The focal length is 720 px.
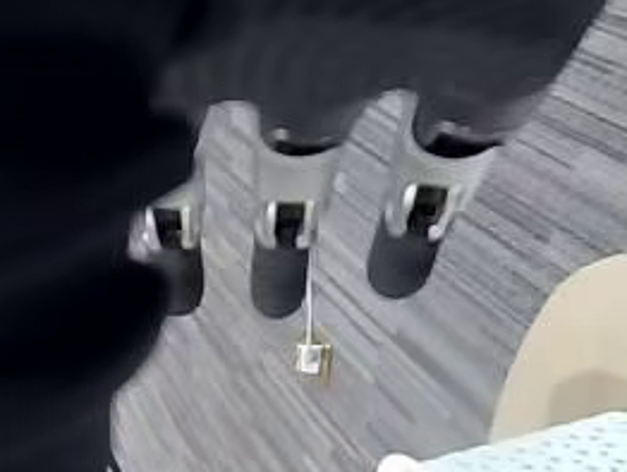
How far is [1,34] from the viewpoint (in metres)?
0.046

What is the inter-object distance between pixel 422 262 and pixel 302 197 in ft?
0.168

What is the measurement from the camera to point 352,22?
2.84 inches

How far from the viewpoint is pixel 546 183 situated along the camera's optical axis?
998 mm

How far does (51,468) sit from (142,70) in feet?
0.101

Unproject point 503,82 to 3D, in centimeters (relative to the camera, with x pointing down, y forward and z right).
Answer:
(-1.7, 9.2, 2.1)

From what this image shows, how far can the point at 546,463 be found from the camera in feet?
1.236

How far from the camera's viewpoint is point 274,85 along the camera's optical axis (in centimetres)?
7.7

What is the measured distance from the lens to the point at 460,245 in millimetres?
1165

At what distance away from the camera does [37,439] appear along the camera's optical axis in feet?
0.163

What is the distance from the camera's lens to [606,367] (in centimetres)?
42.1

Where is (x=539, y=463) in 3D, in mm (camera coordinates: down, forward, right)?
(117, 377, 115)

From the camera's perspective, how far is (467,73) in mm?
87

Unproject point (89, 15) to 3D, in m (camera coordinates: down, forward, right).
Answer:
(-0.015, 0.050, -0.015)
